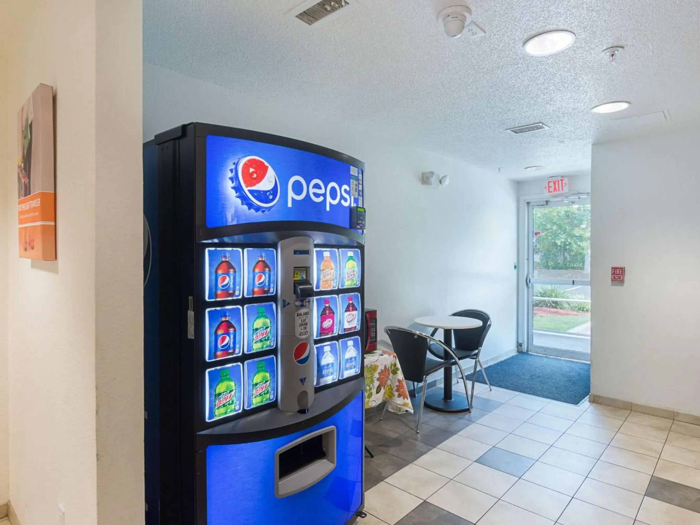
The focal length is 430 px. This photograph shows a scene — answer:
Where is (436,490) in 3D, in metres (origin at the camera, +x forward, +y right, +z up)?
(2.71, 0.55, -1.44)

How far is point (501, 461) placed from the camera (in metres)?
3.09

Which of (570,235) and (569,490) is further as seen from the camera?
(570,235)

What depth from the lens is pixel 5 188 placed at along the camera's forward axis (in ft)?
7.72

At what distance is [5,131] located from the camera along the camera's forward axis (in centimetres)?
233

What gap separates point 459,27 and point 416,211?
2.66 m

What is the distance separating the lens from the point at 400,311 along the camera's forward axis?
4259 mm

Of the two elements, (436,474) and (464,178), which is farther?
(464,178)

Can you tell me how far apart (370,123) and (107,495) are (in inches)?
123

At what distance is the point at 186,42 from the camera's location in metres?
2.24

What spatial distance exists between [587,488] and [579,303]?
3.81 metres

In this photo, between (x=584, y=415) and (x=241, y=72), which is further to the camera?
(x=584, y=415)

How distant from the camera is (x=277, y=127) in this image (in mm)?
3149

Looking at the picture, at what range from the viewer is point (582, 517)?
2.44 meters

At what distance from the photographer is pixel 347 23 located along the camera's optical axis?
80.2 inches

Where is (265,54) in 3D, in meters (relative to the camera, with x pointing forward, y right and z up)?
(2.39, -0.47, 1.16)

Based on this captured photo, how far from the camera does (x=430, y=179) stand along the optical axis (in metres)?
4.49

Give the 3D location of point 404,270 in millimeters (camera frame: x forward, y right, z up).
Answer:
(4295, 545, -82)

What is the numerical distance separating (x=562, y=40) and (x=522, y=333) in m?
5.07

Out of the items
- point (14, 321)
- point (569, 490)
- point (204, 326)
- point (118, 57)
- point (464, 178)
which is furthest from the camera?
point (464, 178)

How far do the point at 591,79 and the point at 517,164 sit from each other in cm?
262

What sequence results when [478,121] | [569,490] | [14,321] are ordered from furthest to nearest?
[478,121] → [569,490] → [14,321]

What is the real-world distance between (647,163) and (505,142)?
1327 millimetres
